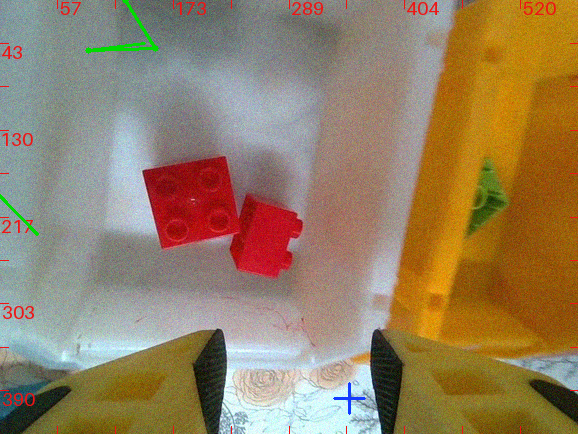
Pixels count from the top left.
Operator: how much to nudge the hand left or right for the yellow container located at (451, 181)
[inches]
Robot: right by 2.1
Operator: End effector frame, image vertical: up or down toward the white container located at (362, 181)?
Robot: up
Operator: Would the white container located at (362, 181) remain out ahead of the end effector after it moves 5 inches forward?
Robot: no
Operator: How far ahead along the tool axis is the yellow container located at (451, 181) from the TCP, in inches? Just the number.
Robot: 1.9
